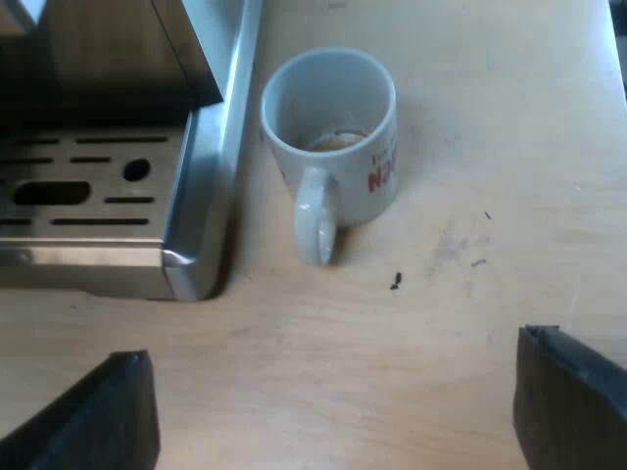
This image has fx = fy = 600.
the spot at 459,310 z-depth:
38.8 cm
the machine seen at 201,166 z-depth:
39.8 cm
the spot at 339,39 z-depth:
50.2 cm
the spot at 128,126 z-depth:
41.6 cm
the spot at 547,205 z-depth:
41.3 cm
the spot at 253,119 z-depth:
47.6 cm
